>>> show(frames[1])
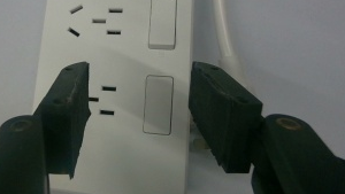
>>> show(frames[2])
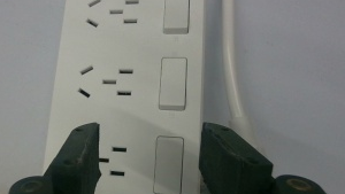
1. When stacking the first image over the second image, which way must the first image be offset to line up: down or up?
down
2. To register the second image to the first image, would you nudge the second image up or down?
up
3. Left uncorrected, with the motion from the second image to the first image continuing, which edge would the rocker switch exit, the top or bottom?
top
